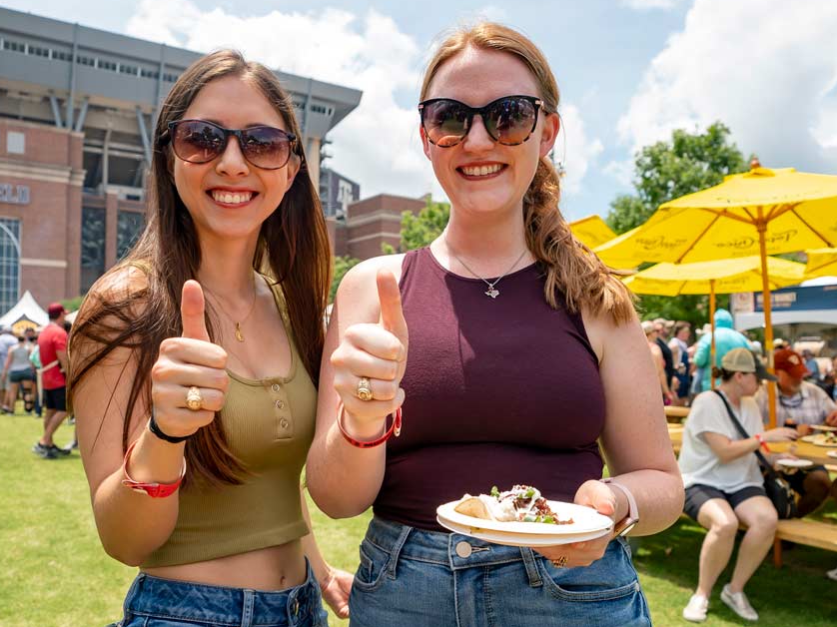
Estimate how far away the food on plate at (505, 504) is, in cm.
141.6
